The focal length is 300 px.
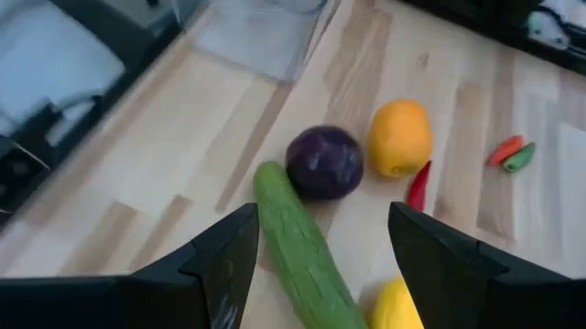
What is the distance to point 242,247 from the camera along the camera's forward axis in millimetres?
83

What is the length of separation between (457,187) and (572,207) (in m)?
0.13

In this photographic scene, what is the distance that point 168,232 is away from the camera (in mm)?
243

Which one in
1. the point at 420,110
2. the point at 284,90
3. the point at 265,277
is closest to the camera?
the point at 265,277

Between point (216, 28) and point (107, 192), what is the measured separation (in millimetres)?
218

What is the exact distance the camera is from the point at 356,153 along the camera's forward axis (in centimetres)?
24.5

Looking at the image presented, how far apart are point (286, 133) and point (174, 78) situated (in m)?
0.13

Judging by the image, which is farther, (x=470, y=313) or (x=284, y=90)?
(x=284, y=90)

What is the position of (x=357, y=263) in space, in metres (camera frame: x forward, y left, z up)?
(0.254, -0.051, -0.083)

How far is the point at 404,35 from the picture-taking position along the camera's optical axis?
1.285 feet

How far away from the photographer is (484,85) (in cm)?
37.1

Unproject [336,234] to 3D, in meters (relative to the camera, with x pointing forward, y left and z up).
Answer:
(0.262, -0.034, -0.060)

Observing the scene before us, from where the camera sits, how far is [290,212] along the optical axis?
0.753 feet

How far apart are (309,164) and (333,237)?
70 mm

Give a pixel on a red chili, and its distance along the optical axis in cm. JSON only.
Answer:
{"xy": [418, 185], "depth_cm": 28.4}

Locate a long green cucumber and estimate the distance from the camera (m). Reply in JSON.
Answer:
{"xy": [298, 242], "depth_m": 0.221}

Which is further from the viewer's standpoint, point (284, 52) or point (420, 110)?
point (284, 52)

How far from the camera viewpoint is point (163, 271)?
0.06m

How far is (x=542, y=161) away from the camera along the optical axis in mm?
331
